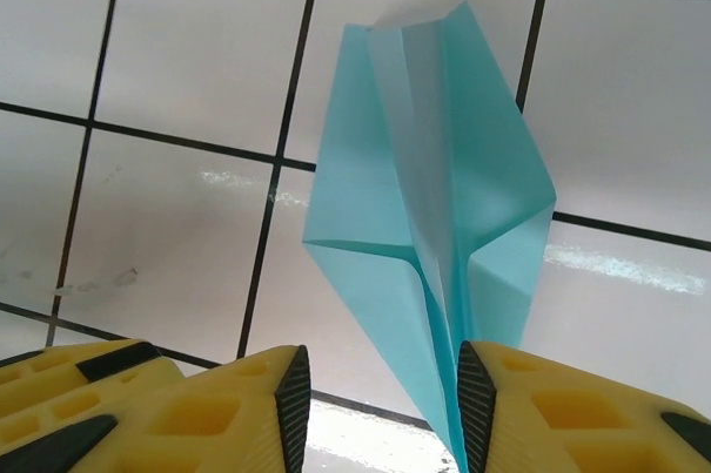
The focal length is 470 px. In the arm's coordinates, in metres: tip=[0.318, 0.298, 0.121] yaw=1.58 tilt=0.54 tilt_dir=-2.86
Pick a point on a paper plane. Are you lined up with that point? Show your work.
Paper plane: at (427, 203)
Spot straight below the gripper: (420, 291)
Error right in the image ≈ 0.003 m
Error up in the image ≈ 0.036 m
Image right, in the arm's axes = (cos(yaw), sin(yaw)) = (cos(1.58), sin(1.58)) = (-0.009, 1.000)
Image up, in the arm's axes = (-sin(yaw), cos(yaw)) = (-1.000, -0.009)
Move = error right × image right + error up × image up = 0.003 × (-0.009, 1.000) + 0.036 × (-1.000, -0.009) = (-0.036, 0.003) m
Goal = tip + move = (0.318, 0.298) + (-0.036, 0.003) = (0.282, 0.301) m
Length of the move = √((-0.036)² + 0.003²) = 0.036 m
Lined up (within 0.02 m)? 0.036 ≥ 0.02, so no
